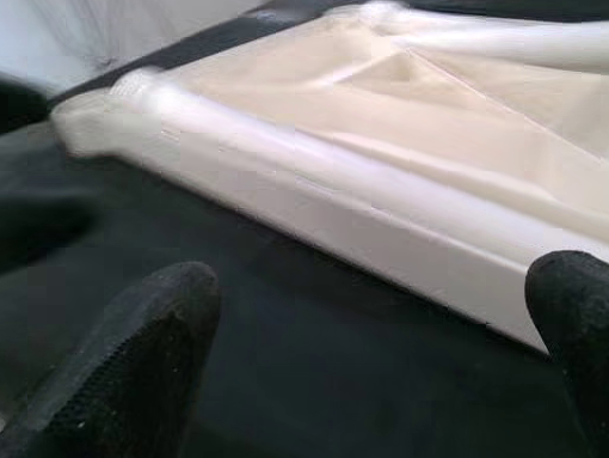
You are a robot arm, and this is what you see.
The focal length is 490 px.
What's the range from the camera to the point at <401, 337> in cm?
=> Roughly 21.1cm
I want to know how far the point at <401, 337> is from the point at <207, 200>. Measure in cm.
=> Roughly 17.6cm
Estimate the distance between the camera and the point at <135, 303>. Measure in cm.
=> Roughly 7.8cm
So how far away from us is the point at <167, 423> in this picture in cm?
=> Roughly 7.6cm
